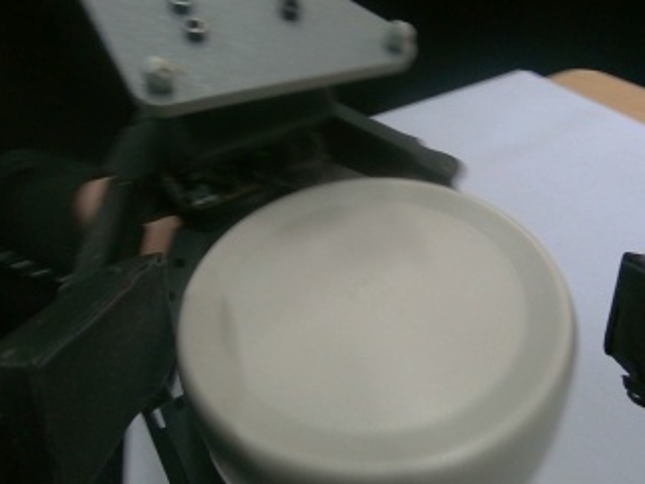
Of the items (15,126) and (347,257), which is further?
(15,126)

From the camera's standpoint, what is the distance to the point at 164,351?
0.083 meters

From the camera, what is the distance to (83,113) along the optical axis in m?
0.973

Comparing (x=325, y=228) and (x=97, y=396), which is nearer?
(x=97, y=396)

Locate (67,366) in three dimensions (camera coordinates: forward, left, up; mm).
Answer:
(63, 35, -17)

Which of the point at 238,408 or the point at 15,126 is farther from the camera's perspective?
the point at 15,126

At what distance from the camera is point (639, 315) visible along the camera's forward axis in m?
0.075

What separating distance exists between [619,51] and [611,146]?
1119 mm

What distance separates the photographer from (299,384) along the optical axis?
0.228ft

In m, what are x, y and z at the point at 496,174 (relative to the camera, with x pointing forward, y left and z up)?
(0.399, -0.163, 0.063)

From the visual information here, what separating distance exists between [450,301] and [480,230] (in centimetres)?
1.9

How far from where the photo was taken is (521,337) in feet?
0.234

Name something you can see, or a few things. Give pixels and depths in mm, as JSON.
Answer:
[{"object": "bowl", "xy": [375, 333], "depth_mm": 75}]

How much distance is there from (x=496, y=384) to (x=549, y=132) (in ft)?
1.457

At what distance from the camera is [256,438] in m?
0.064

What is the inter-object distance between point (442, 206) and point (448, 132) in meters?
0.409

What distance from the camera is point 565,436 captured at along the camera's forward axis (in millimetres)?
218

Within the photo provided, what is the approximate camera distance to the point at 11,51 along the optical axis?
0.875 meters
